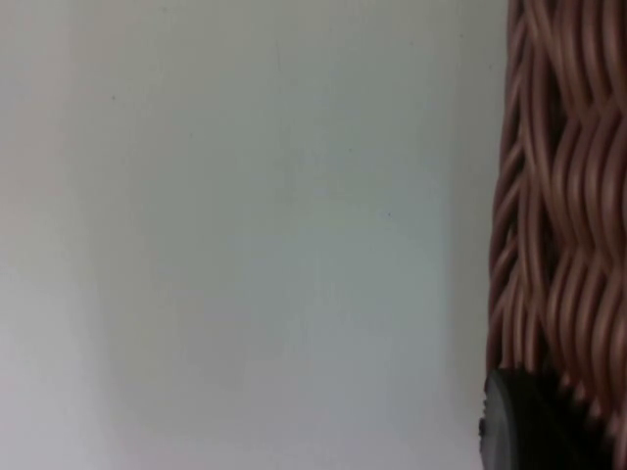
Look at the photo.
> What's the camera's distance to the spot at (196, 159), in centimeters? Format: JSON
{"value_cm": 23.3}
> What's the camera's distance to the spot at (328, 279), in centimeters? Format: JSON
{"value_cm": 25.6}
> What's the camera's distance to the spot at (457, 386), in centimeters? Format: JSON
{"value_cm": 27.5}
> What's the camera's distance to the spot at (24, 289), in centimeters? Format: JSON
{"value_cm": 22.1}
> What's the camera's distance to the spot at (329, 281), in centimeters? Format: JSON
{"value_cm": 25.5}
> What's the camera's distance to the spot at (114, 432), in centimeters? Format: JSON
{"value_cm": 24.0}
